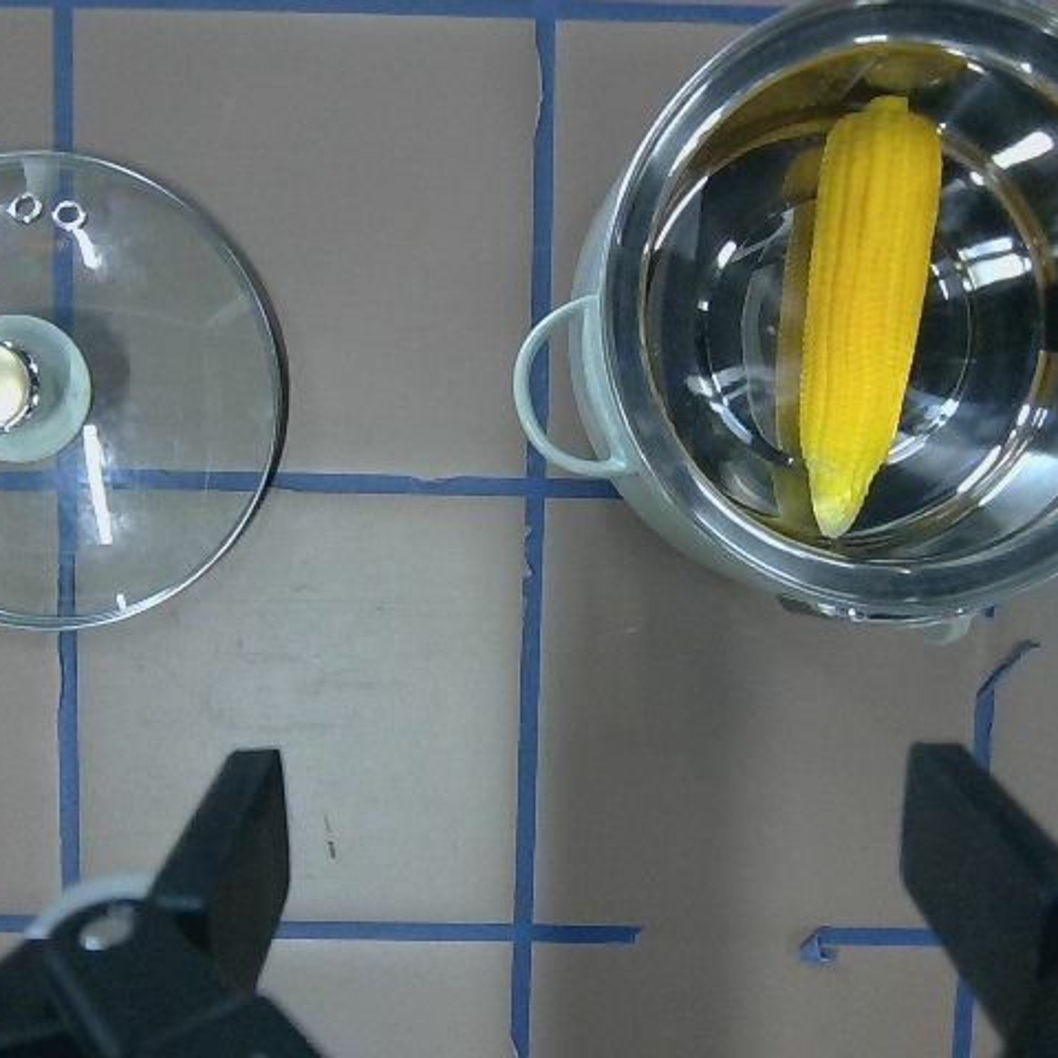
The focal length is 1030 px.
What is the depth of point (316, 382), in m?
0.52
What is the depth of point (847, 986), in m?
0.55
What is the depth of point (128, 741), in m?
0.53
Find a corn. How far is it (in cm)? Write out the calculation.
Position in the image: (880, 175)
Endpoints: (840, 533), (889, 97)
Apparent span = √((889 - 840)² + (533 - 97)²) = 439 px
Real span ≈ 18.5 cm
Depth = focal length × real span / apparent span = 1030 × 18.5 / 439 = 43.4 cm
